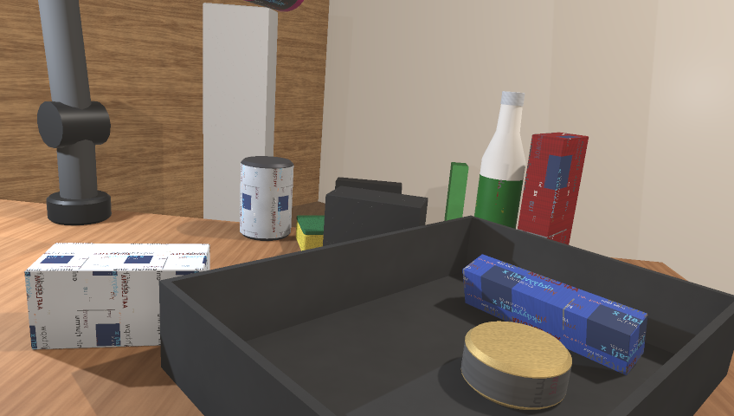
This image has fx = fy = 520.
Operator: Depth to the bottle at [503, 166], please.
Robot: roughly 0.703 m
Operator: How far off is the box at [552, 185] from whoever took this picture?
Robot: roughly 0.651 m
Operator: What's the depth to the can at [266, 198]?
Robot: roughly 0.719 m
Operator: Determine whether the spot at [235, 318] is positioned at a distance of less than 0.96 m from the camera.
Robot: yes
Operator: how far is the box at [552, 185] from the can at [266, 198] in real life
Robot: roughly 0.377 m
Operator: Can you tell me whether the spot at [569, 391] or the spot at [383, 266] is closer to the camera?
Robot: the spot at [569, 391]
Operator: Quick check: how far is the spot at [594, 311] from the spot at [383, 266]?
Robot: roughly 0.212 m
